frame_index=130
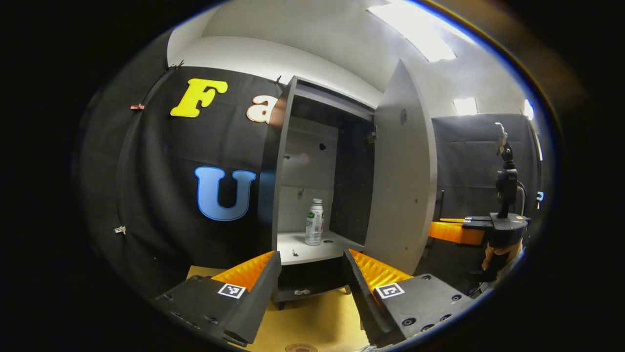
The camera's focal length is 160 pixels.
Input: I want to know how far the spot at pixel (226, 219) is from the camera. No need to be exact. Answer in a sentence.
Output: Along the camera's viewing axis, the spot at pixel (226, 219) is 68 cm out.
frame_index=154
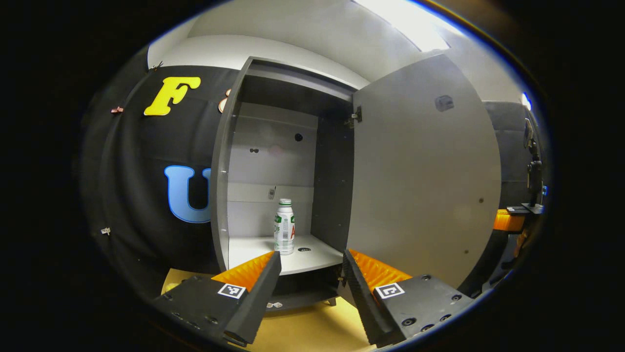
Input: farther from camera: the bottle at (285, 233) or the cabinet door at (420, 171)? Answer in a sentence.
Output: Between the bottle at (285, 233) and the cabinet door at (420, 171), the greater distance from the camera belongs to the bottle.
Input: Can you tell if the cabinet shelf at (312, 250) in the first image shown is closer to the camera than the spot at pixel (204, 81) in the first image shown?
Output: yes
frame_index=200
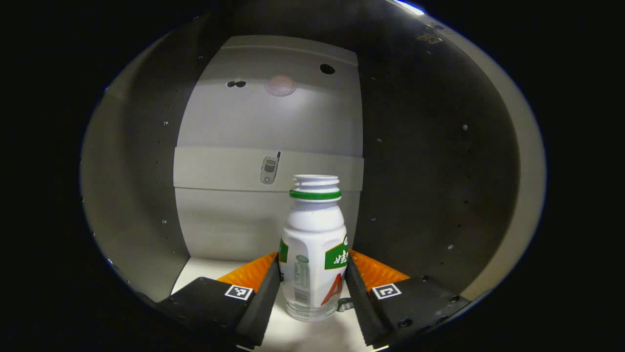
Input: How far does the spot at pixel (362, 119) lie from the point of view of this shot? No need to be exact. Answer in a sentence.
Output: Along the camera's viewing axis, the spot at pixel (362, 119) is 29 cm out.
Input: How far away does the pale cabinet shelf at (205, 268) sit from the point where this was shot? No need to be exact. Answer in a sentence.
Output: Looking through the camera, the pale cabinet shelf at (205, 268) is about 20 cm away.
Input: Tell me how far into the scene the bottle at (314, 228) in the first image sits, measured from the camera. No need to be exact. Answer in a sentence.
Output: The bottle at (314, 228) in the first image is at a depth of 54 cm.
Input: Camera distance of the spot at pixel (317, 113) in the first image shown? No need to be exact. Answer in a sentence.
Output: The distance from the camera to the spot at pixel (317, 113) in the first image shown is 59 cm.
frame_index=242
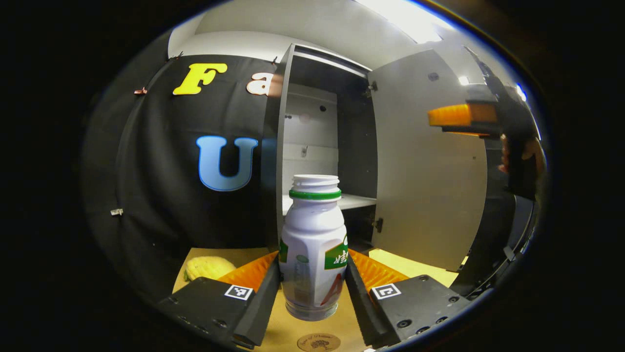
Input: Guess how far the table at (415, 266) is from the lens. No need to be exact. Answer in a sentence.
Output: The table at (415, 266) is at a depth of 45 cm.
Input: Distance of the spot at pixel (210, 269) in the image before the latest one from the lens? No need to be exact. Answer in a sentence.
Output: Measured from the camera, the spot at pixel (210, 269) in the image before the latest one is 20 cm away.
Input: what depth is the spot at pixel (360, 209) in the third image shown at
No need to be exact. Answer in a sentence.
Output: The range from the camera to the spot at pixel (360, 209) in the third image shown is 30 cm.
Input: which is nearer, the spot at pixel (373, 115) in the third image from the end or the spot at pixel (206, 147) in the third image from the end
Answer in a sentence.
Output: Out of the spot at pixel (373, 115) in the third image from the end and the spot at pixel (206, 147) in the third image from the end, closest to the camera is the spot at pixel (373, 115) in the third image from the end.
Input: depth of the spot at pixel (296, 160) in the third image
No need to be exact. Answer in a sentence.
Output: Measured from the camera, the spot at pixel (296, 160) in the third image is 25 cm away.
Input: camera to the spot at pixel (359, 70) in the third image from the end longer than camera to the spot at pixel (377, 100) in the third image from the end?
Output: yes
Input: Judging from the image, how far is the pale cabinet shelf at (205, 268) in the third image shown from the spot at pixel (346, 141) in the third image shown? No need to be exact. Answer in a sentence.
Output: In the real scene, the pale cabinet shelf at (205, 268) in the third image shown and the spot at pixel (346, 141) in the third image shown are separated by 39 cm, point to point.
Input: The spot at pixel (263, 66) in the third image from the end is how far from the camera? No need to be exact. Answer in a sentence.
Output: The spot at pixel (263, 66) in the third image from the end sits 31 cm from the camera.
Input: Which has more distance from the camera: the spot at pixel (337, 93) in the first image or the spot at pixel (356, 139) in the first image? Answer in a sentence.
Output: Of the pair the spot at pixel (356, 139) in the first image and the spot at pixel (337, 93) in the first image, the one farther out is the spot at pixel (356, 139) in the first image.
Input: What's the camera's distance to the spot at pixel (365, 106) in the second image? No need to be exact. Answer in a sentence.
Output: The distance between the lens and the spot at pixel (365, 106) in the second image is 39 cm.
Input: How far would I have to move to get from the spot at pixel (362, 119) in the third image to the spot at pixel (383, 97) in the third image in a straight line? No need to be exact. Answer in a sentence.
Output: Taking depth into account, the spot at pixel (362, 119) in the third image and the spot at pixel (383, 97) in the third image are 8 cm apart.
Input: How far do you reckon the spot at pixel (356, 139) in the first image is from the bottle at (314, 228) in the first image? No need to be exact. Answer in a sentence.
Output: The distance from the spot at pixel (356, 139) in the first image to the bottle at (314, 228) in the first image is 46 cm.
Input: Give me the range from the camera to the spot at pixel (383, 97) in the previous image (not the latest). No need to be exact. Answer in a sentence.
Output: The estimated depth of the spot at pixel (383, 97) in the previous image (not the latest) from the camera is 23 cm.
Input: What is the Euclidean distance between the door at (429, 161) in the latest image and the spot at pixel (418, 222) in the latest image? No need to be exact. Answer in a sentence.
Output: Measured point to point, the door at (429, 161) in the latest image and the spot at pixel (418, 222) in the latest image are 20 cm apart.
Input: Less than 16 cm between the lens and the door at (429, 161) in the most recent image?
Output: no
